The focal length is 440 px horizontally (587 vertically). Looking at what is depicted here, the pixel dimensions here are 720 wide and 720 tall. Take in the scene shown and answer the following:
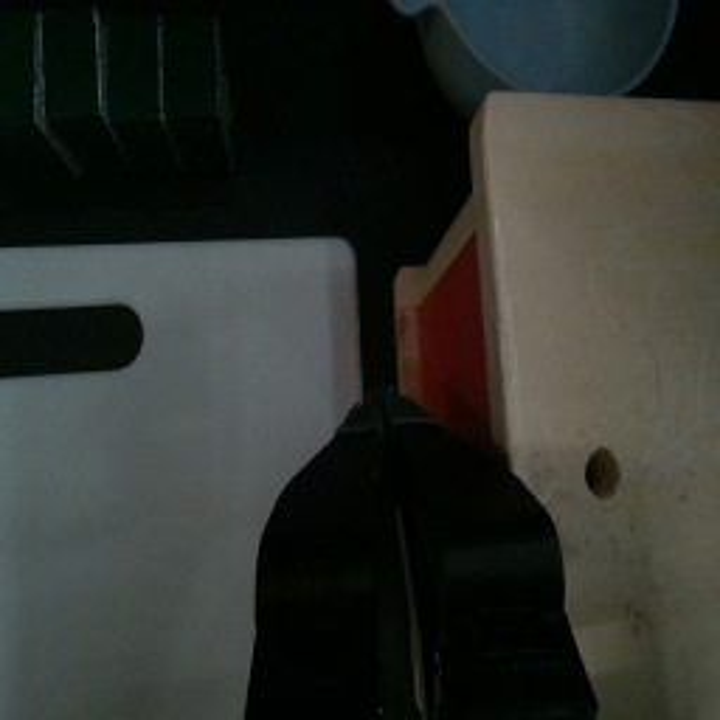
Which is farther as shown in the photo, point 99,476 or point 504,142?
point 99,476

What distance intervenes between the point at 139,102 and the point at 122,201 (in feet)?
0.12

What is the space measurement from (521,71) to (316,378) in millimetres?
150

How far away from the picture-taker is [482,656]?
0.07 m

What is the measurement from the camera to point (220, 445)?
0.18 m

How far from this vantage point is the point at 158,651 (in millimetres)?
167

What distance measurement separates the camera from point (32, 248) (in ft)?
0.59

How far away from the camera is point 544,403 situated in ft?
0.31

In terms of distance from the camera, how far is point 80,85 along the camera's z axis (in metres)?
0.16

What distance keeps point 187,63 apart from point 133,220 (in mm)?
54

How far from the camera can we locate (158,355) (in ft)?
0.59

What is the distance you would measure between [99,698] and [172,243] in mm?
135

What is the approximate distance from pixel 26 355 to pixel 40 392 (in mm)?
13

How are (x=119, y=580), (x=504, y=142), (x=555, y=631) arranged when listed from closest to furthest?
(x=555, y=631)
(x=504, y=142)
(x=119, y=580)

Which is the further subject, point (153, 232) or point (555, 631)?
point (153, 232)

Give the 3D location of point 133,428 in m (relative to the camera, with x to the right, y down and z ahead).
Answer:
(-0.091, 0.021, 0.175)

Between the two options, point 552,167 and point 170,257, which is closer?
point 552,167

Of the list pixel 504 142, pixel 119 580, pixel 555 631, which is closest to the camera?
pixel 555 631

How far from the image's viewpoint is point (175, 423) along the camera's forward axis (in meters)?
0.18

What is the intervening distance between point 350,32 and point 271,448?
151 millimetres

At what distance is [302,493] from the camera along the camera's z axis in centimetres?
8.5

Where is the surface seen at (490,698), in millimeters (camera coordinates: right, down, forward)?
(19, 37, 63)

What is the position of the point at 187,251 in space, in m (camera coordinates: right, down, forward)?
(-0.074, -0.034, 0.187)
